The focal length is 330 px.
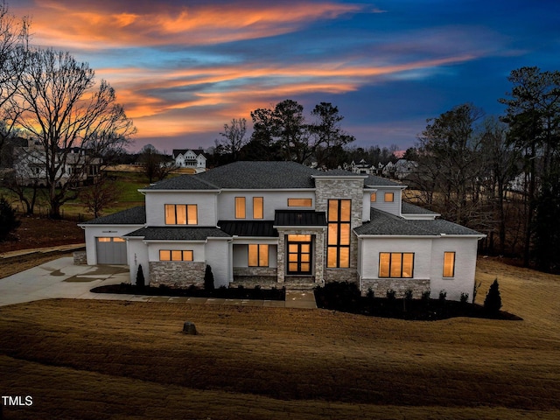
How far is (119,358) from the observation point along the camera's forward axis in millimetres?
9781

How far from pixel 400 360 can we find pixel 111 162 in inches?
1735

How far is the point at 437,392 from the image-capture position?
29.6ft

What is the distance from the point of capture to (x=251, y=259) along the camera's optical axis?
20281 millimetres

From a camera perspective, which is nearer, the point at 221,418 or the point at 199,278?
the point at 221,418

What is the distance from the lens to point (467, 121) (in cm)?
3331

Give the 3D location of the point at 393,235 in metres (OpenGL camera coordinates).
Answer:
(6.08, -1.38, -17.80)

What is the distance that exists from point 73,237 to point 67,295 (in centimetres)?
1861

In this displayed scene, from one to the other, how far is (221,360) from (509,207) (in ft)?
154

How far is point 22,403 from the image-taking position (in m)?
7.26

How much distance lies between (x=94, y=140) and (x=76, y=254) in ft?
74.8

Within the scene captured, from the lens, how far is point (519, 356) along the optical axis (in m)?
12.1

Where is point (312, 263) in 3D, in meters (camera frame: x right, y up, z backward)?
(2.01, -3.30, -20.33)

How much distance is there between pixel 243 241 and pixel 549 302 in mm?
18802

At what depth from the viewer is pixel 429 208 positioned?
123 feet

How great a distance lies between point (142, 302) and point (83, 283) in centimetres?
504

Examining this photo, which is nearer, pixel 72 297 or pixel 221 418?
pixel 221 418

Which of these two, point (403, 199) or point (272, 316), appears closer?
point (272, 316)

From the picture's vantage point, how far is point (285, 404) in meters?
8.01

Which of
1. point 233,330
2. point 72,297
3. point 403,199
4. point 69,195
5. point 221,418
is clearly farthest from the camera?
point 69,195

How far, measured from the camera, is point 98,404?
24.4 ft

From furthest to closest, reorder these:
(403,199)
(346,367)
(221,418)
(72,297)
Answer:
1. (403,199)
2. (72,297)
3. (346,367)
4. (221,418)

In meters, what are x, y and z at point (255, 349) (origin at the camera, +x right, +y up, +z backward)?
(-0.84, -4.68, -11.14)
